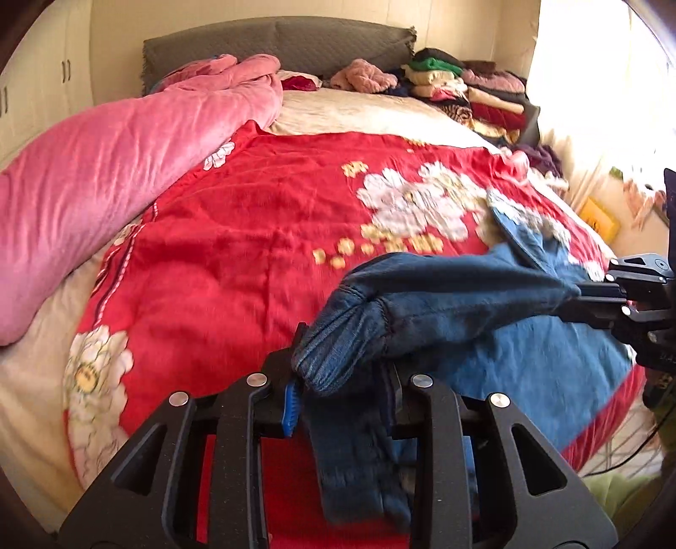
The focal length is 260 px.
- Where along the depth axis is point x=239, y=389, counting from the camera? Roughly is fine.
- 7 centimetres
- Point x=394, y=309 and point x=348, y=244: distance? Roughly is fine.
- 20 centimetres
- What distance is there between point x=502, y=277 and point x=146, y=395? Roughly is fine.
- 24 centimetres
